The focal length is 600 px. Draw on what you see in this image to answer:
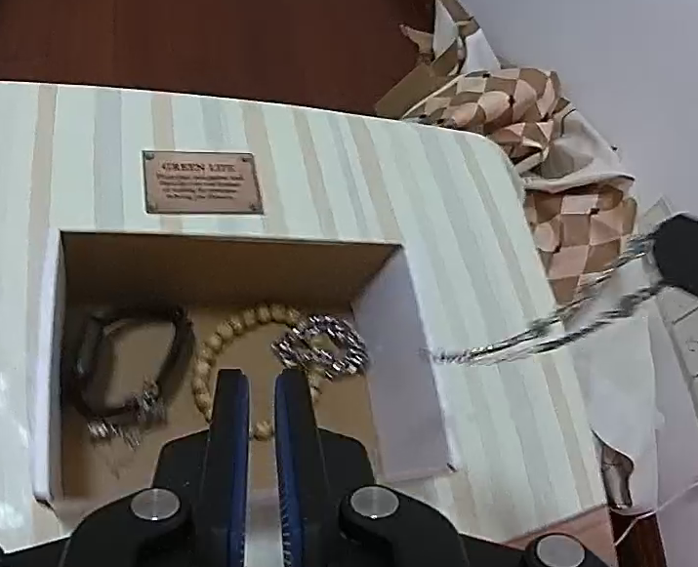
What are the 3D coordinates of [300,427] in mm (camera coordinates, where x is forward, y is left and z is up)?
(100, 8, -25)

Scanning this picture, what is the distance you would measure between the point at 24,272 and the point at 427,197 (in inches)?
10.97

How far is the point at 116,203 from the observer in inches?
13.27

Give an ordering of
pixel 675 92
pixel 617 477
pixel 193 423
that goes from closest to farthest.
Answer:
pixel 193 423 → pixel 617 477 → pixel 675 92

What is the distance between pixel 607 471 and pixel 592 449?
1.336ft

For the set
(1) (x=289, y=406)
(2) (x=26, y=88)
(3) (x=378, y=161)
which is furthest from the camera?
(3) (x=378, y=161)

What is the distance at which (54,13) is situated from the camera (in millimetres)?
960

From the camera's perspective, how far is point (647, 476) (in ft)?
2.35

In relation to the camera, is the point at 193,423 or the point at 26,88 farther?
the point at 26,88

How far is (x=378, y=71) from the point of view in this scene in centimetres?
121.0

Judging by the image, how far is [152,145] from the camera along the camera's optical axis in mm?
366

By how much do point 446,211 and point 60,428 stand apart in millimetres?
301

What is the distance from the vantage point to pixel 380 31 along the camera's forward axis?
1.28 metres

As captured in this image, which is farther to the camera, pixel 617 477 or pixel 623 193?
pixel 623 193

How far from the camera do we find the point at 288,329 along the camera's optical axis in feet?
1.11

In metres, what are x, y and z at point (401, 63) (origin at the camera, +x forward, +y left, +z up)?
(1.252, -0.125, 0.476)

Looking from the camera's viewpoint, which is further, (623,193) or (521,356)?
(623,193)

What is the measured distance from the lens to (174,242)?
0.879ft

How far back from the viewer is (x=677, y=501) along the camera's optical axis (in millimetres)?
790

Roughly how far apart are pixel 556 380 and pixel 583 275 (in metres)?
0.42

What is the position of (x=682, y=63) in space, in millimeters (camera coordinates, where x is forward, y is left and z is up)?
(754, -513, 307)

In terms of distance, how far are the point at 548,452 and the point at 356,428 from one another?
5.48 inches

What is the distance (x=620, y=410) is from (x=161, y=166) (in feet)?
2.13
